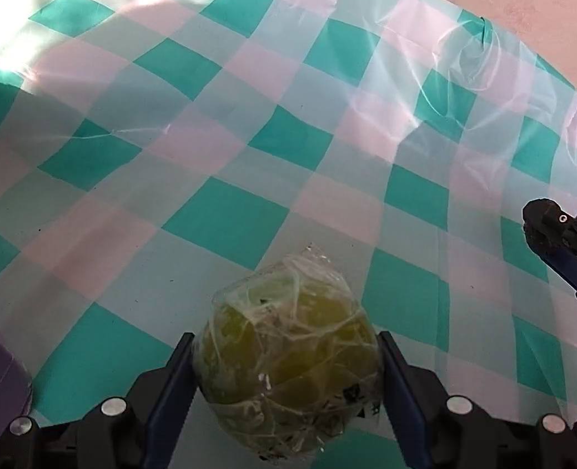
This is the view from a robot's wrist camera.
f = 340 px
the surface at (x=442, y=88) depth value (cm) = 28.4
camera proximity the surface at (x=68, y=267) vs the surface at (x=147, y=204) = surface at (x=68, y=267)
the surface at (x=95, y=149) distance to camera (cm) = 21.0
